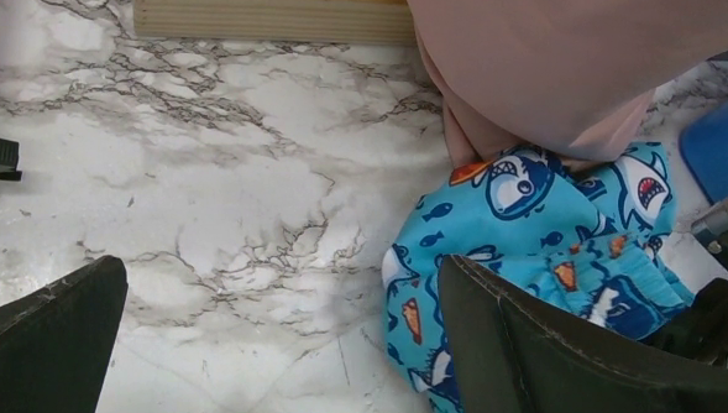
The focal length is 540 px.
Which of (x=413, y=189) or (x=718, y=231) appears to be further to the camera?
(x=413, y=189)

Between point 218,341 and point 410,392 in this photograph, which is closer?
point 218,341

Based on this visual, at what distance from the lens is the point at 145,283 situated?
0.955 ft

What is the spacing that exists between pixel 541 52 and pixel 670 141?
0.305m

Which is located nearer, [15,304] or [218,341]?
[15,304]

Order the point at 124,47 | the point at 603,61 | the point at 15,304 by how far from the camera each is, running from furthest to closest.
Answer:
the point at 124,47 → the point at 603,61 → the point at 15,304

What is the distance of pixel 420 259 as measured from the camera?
314mm

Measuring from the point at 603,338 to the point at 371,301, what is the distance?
0.257 metres

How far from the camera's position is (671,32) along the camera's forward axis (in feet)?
0.678

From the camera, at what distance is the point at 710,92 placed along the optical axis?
537 mm

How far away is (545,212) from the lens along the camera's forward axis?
1.010 feet

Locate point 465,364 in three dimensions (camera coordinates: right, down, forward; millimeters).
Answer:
(24, 37, 129)

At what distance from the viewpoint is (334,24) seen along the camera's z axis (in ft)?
1.167

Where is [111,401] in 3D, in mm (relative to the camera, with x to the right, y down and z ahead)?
(-133, 103, 270)

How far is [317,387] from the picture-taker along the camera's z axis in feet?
1.040

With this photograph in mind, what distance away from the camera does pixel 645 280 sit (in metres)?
0.249

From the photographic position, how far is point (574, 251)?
298 millimetres

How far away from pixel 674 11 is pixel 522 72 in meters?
0.084

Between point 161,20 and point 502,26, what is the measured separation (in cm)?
19.5

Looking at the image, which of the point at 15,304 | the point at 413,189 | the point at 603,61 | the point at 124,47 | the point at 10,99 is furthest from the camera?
the point at 413,189

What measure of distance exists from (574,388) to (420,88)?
13.45 inches

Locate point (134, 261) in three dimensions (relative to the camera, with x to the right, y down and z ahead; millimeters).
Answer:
(-130, 31, 291)

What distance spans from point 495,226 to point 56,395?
250mm
